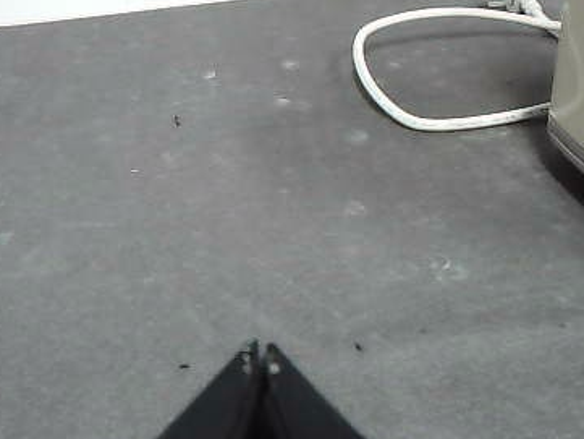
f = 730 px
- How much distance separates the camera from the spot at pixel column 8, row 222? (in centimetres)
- 41.2 cm, roughly.
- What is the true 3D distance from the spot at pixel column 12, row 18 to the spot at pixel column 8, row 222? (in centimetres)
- They're about 39.6 cm apart.
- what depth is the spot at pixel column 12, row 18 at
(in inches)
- The depth is 28.7 in.
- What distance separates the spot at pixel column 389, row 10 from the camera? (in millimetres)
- 685 mm from the camera.
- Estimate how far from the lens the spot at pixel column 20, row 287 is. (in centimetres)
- It's 35.9 cm away.
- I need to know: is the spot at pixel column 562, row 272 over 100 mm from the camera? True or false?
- True.
